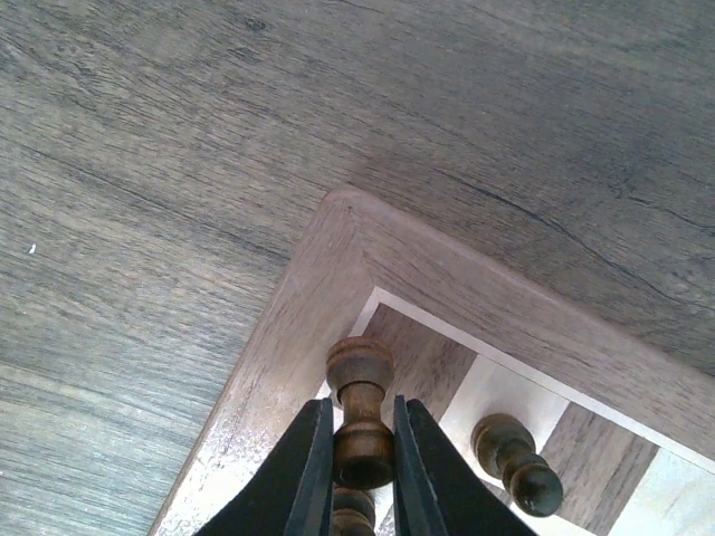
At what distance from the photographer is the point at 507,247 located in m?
0.140

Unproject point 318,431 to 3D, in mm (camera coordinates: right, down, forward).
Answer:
(-6, 28, 75)

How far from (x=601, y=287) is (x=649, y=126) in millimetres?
54

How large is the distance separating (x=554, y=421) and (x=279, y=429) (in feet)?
0.247

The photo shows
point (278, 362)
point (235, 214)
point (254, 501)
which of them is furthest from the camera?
point (235, 214)

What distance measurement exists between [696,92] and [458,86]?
0.077 metres

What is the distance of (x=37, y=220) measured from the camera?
13.4 cm

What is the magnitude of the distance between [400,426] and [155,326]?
9.4cm

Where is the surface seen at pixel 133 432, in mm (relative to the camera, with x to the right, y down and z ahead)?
(-73, 54, 141)

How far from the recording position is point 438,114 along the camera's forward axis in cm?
13.5

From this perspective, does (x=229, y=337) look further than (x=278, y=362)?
Yes

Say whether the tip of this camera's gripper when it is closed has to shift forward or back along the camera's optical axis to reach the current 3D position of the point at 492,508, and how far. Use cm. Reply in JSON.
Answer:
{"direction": "back", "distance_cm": 4.3}

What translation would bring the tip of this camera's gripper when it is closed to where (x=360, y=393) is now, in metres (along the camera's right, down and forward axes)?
(0.000, -0.006, 0.004)

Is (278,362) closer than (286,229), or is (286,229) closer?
(278,362)

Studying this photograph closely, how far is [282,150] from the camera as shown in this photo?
13.5 cm

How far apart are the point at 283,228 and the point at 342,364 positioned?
5.1 centimetres

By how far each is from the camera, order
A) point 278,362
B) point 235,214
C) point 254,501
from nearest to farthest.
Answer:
point 254,501
point 278,362
point 235,214

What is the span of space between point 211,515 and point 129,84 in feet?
0.419

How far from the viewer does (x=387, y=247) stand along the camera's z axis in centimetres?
11.3

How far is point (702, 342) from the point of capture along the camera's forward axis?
0.478ft

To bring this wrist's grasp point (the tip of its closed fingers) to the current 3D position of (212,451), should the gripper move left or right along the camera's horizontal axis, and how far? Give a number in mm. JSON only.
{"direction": "left", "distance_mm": 40}

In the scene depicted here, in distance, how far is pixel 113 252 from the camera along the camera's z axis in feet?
0.445

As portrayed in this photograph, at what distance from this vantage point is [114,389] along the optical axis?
0.140 m

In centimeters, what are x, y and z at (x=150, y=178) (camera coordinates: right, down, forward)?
(-6.3, -2.8, 13.4)

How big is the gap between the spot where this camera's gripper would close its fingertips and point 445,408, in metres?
0.032

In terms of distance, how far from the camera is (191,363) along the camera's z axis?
0.459ft
